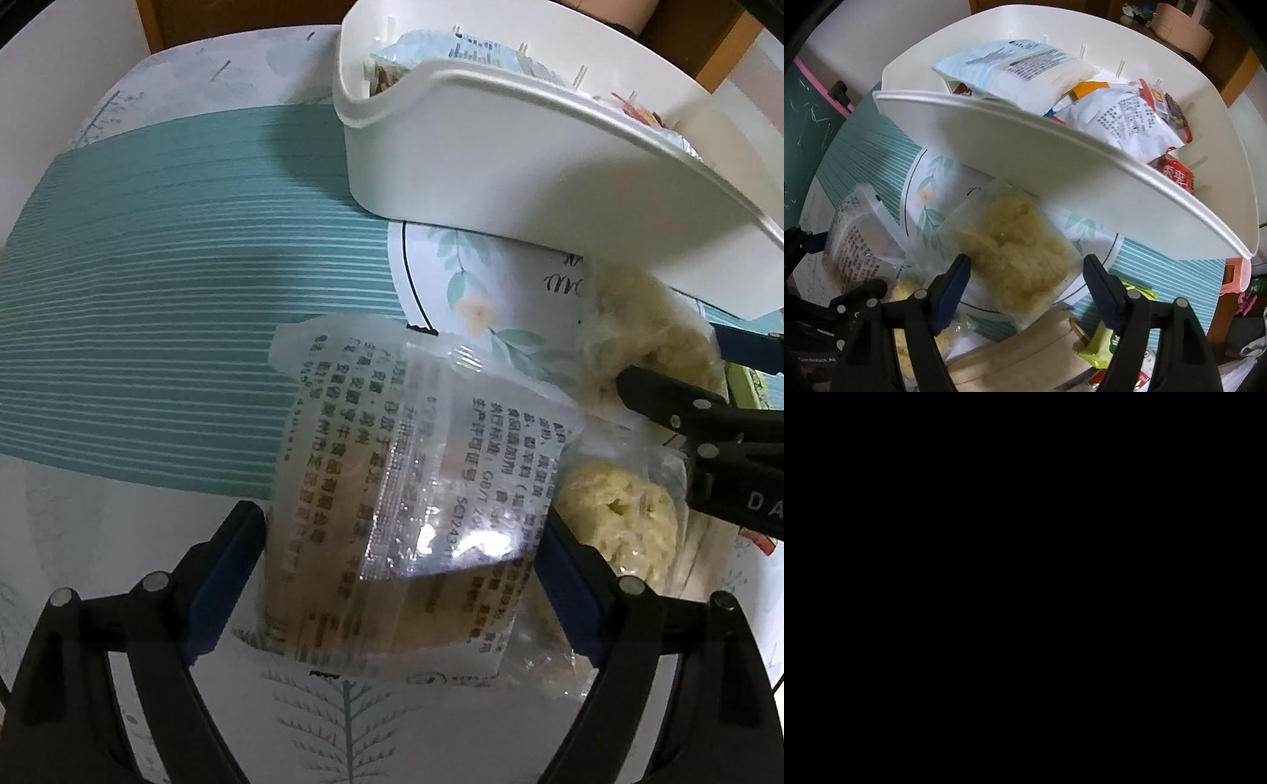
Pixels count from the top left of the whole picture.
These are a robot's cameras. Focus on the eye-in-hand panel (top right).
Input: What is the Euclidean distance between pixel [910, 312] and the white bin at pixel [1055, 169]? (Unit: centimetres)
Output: 9.6
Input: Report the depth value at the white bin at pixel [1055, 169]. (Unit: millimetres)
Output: 90
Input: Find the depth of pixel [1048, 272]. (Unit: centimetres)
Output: 10.6
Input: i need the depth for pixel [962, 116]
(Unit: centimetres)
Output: 7.7
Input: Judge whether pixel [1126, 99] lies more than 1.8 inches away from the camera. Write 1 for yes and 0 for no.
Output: 1
